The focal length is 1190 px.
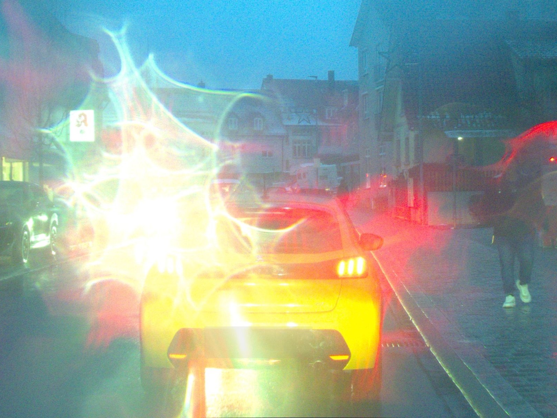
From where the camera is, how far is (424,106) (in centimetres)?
5340

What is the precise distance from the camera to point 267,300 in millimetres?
7695

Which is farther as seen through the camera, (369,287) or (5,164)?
(5,164)

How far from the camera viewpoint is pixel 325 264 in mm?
7745

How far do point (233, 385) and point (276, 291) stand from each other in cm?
66

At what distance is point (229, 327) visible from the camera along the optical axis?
7.67 metres

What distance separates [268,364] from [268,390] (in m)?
0.17

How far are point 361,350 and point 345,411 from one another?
1.32ft

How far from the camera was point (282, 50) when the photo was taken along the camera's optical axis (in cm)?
777

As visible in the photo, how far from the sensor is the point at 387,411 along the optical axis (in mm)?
7782

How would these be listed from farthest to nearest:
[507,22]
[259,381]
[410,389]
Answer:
1. [507,22]
2. [410,389]
3. [259,381]

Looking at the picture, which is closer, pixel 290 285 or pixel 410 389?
pixel 290 285

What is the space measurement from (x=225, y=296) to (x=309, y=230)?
698mm

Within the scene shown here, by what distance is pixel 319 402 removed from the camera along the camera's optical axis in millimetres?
7627

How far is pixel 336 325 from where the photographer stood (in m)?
7.66

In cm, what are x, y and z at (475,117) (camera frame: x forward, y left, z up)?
(5322, -882, 407)

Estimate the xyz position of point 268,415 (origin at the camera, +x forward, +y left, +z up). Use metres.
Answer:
(7.57, 0.06, -1.30)

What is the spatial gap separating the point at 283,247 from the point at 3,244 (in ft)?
52.5

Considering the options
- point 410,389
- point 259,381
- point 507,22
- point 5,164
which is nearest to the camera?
point 259,381

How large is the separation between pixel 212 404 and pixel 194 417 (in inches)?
5.8

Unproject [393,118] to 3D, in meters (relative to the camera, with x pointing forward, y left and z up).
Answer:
(59.70, -5.76, 4.50)

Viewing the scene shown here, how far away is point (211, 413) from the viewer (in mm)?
7645
